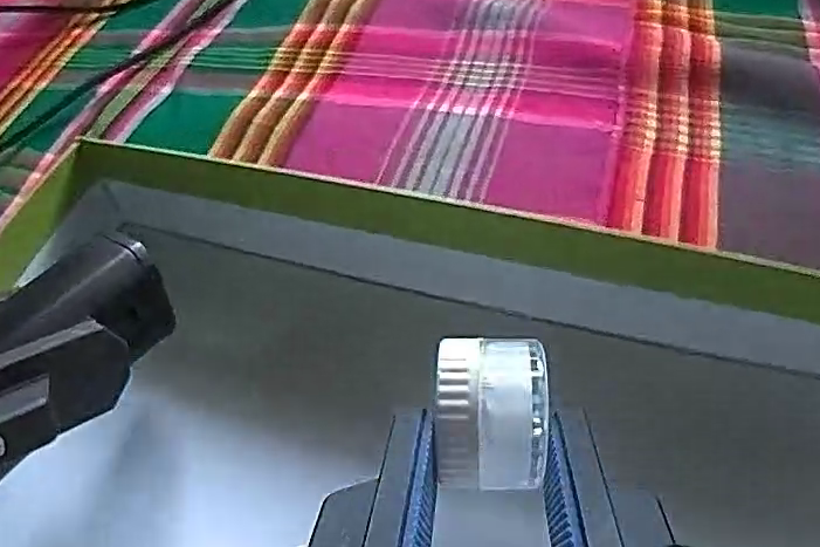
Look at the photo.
Let's figure out how wide the white ribbed cap is. I need it in m. Leave out the unit. -> 0.018
